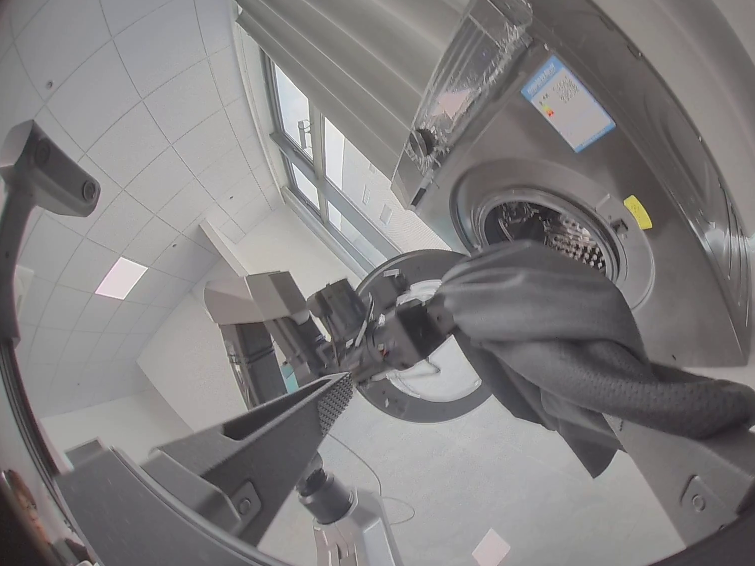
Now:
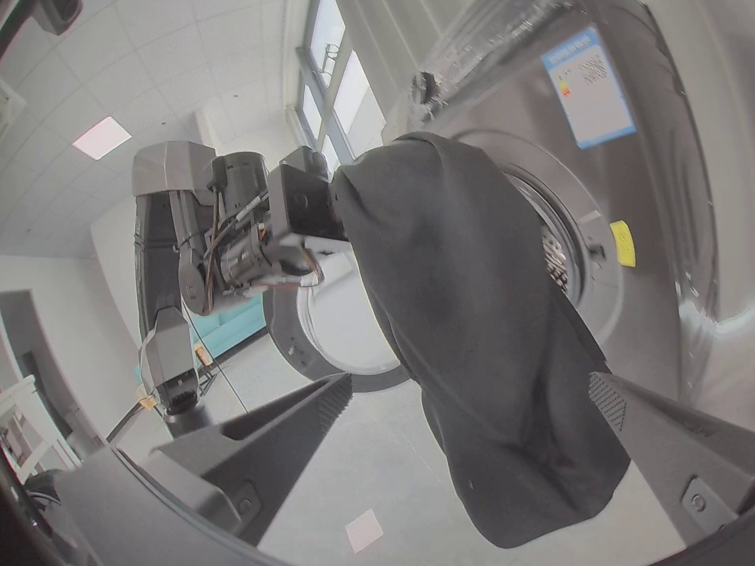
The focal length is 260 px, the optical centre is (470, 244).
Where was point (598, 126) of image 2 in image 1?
[585, 131]
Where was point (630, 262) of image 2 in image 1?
[648, 225]
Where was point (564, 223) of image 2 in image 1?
[584, 212]
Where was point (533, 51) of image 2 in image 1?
[510, 88]
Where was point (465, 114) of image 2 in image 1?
[469, 154]
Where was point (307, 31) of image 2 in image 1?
[275, 115]
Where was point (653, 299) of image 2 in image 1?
[678, 247]
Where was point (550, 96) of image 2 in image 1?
[538, 120]
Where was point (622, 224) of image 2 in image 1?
[632, 198]
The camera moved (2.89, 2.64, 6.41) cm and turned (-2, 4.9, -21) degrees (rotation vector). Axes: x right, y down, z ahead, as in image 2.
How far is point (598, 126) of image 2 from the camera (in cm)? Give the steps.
Match in image 1: (585, 131)
Lens distortion: too large to triangulate
Depth by eye ≈ 24.1 cm
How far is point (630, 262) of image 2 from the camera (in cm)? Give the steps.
Match in image 1: (648, 225)
Lens distortion: too large to triangulate
Depth by eye ≈ 28.5 cm
